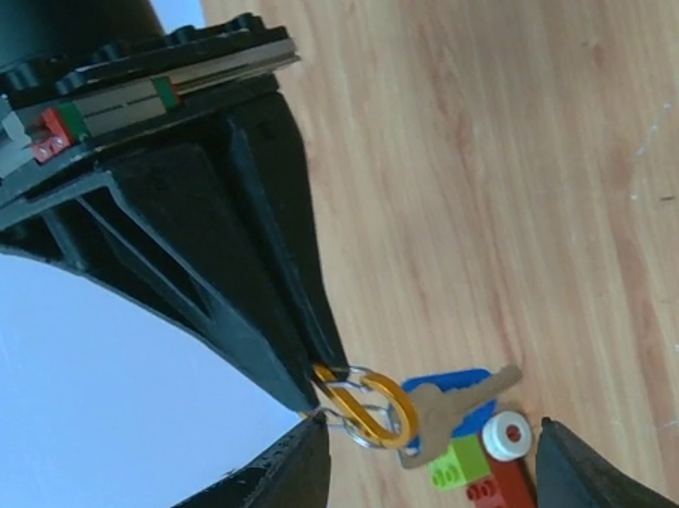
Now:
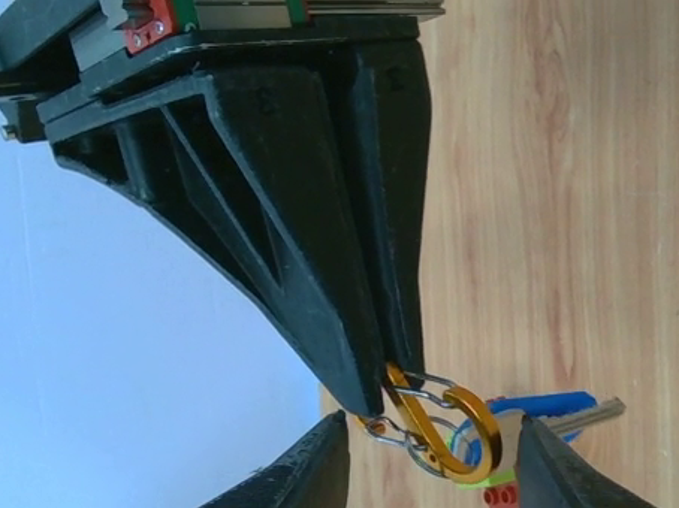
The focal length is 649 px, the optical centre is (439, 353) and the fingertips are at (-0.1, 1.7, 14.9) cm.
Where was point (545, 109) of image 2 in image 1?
[451, 127]
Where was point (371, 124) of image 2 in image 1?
[253, 174]
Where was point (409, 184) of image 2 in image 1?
[298, 215]
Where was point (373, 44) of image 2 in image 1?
[240, 106]
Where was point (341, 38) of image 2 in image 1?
[211, 109]
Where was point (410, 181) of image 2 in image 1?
[299, 212]
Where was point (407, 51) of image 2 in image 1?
[273, 104]
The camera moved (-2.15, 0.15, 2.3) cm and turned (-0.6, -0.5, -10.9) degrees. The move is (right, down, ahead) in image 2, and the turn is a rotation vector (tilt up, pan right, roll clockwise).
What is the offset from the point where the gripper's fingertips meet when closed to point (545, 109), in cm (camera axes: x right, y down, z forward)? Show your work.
Match in image 1: (451, 127)
Lens distortion: small
With the camera's turn undone = (451, 127) rotated by (0.6, 0.5, 10.9) degrees = (500, 126)
Disparity in x = 500 - 545 = -45 px
Pixels from centre = 500 - 439 = 61 px
Depth = (focal length * move right - pixels from centre * move ahead) / disparity = (649 * (-2.15) - 61 * 2.3) / (-45) = (-1395.35 - 140.3) / (-45) = -1535.65 / (-45) = 34.1 cm
Right of the camera = (x - centre x) * depth / focal length = (545 - 439) * 34.1 / 649 = 5.6 cm
Down from the camera = (y - centre y) * depth / focal length = (109 - 353) * 34.1 / 649 = -12.8 cm
Offset = (right, down, depth) - fingertips = (5.6, -12.8, 34.1) - (-0.1, 1.7, 14.9) = (5.7, -14.5, 19.2) cm
Between the fingers? no
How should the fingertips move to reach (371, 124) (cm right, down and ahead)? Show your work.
Match in image 1: (253, 174)
Lens distortion: small
With the camera's turn undone = (253, 174) rotated by (0.6, 0.5, 10.9) degrees = (296, 136)
Disparity in x = 296 - 371 = -75 px
Pixels from centre = 296 - 439 = -143 px
Depth = (focal length * move right - pixels from centre * move ahead) / disparity = (649 * (-2.15) - (-143) * 2.3) / (-75) = (-1395.35 - (-328.9)) / (-75) = -1066.45 / (-75) = 14.2 cm
Right of the camera = (x - centre x) * depth / focal length = (371 - 439) * 14.2 / 649 = -1.5 cm
Down from the camera = (y - centre y) * depth / focal length = (124 - 353) * 14.2 / 649 = -5.0 cm
Offset = (right, down, depth) - fingertips = (-1.5, -5.0, 14.2) - (-0.1, 1.7, 14.9) = (-1.4, -6.7, -0.7) cm
Between the fingers? no
